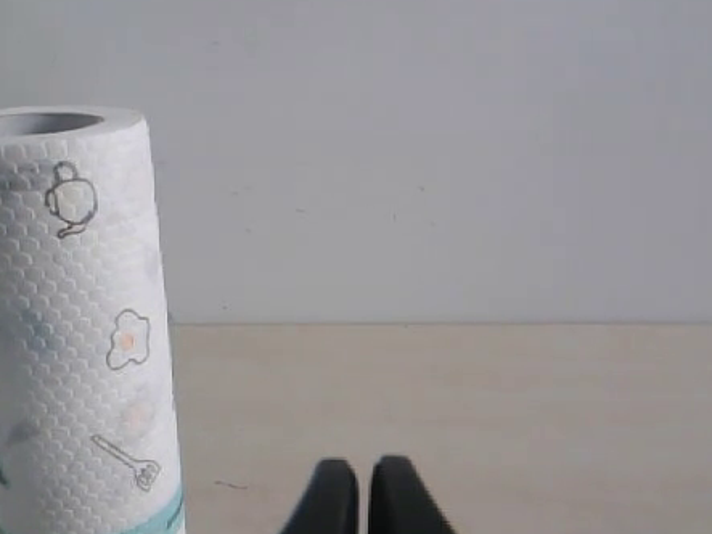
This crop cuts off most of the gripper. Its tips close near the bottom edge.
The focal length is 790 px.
Distance from the claw tips to the paper towel roll at [42, 192] is estimated at 8.2 in.
